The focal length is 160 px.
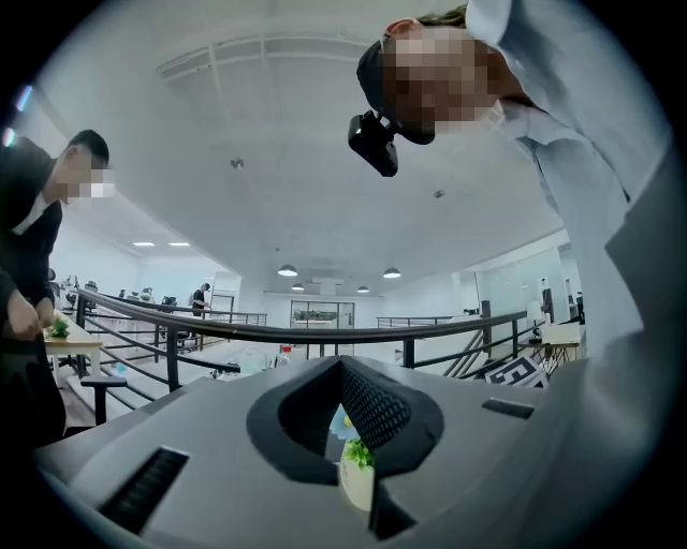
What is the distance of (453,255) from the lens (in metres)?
3.874

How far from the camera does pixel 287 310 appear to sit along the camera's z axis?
22.668ft

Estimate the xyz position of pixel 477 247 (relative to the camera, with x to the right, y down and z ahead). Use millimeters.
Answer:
(3114, -681, 3186)

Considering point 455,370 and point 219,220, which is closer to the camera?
point 455,370

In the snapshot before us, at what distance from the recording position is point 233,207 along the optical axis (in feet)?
10.364

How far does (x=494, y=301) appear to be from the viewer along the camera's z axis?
13.767ft

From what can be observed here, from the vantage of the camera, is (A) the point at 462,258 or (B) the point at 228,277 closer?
(A) the point at 462,258

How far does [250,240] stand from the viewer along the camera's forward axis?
14.633ft

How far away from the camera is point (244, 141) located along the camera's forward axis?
1897 mm

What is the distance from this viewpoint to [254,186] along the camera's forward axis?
113.62 inches

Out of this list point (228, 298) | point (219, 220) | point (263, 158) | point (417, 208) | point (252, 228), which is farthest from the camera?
point (228, 298)

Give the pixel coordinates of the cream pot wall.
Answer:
(357,486)

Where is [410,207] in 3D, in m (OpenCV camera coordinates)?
(1.567, -1.643, 3.563)

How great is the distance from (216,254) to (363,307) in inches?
231.37

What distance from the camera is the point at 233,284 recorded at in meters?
4.981

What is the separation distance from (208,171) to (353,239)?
13.448 ft

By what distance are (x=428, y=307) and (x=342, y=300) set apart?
11.698 ft

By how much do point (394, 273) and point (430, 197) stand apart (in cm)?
240.7
